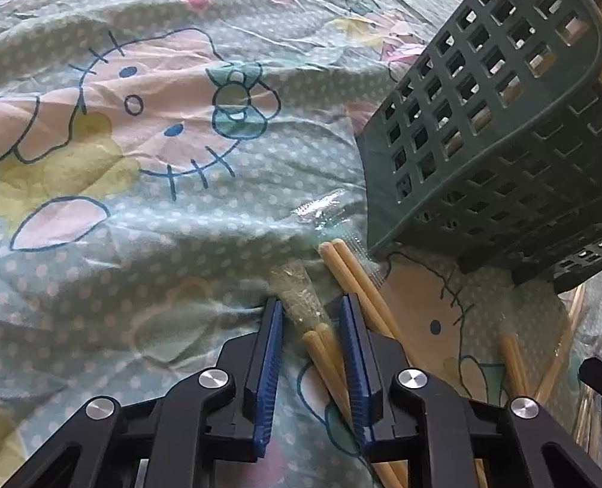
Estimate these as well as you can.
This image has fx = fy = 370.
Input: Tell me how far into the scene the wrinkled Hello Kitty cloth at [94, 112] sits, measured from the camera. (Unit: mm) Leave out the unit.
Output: 115
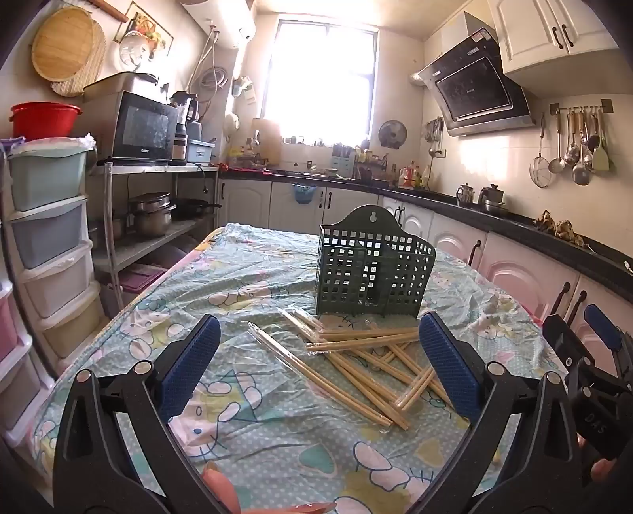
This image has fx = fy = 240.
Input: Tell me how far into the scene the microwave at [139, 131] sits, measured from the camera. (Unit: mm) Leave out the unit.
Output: 676
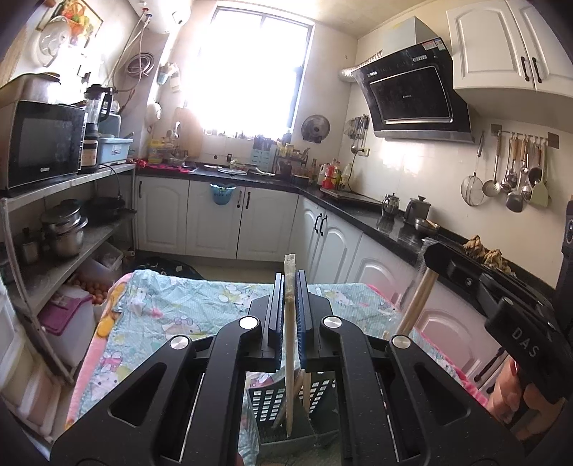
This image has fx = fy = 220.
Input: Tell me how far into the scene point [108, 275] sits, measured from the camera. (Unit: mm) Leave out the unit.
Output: 892
